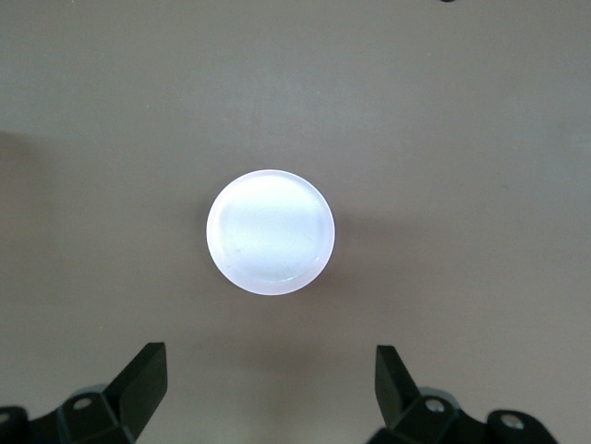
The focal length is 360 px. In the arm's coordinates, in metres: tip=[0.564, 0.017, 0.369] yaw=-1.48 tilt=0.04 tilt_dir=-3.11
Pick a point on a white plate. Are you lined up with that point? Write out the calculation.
White plate: pixel (270, 221)
Where the gripper would land: (288, 224)
Gap right in the picture ≈ -0.028 m
Gap up in the picture ≈ 0.005 m
Picture right, in the arm's axes = (cos(yaw), sin(yaw)) = (cos(-1.48), sin(-1.48)) = (0.091, -0.996)
Picture up, in the arm's axes = (-sin(yaw), cos(yaw)) = (0.996, 0.091)
Move = gap right × picture right + gap up × picture up = -0.028 × (0.091, -0.996) + 0.005 × (0.996, 0.091) = (0.002, 0.028) m
Target = tip + move = (0.564, 0.017) + (0.002, 0.028) = (0.566, 0.045) m
Length of the move = √(0.002² + 0.028²) = 0.028 m
Lined up (within 0.02 m)? 0.028 ≥ 0.02, so no
